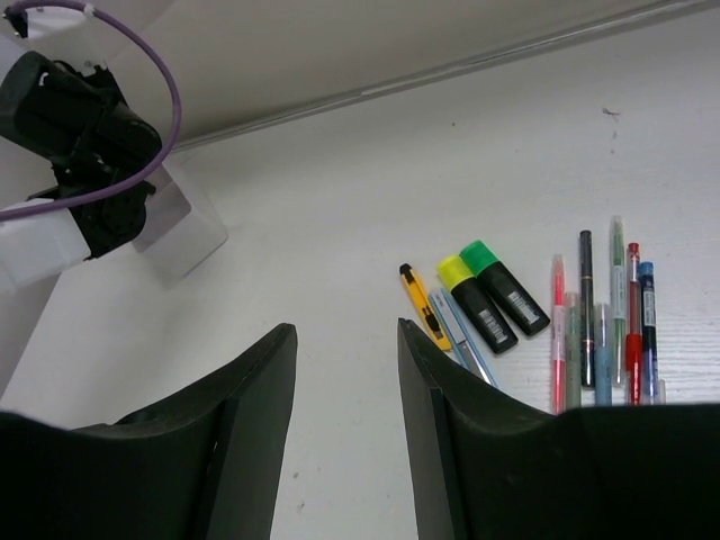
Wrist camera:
To spot the green cap @ [478, 258] near the beginning of an edge-to-edge sweep of the photo, should the sweep begin at the left or right edge?
=> right
To spot the green cap @ [478, 258] near the beginning of an edge-to-edge sweep of the photo, should the sweep begin at the left or right edge?
=> right
